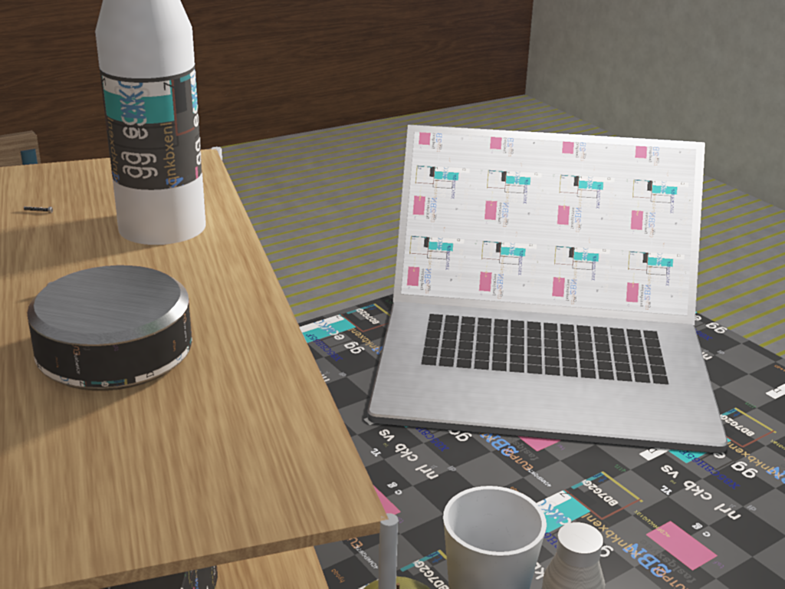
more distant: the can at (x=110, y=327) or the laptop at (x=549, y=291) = laptop
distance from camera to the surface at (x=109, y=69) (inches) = 25.1
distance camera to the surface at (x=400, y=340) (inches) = 44.9
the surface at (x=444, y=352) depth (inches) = 44.1
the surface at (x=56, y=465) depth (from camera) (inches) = 18.9
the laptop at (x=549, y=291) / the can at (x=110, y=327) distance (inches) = 29.9
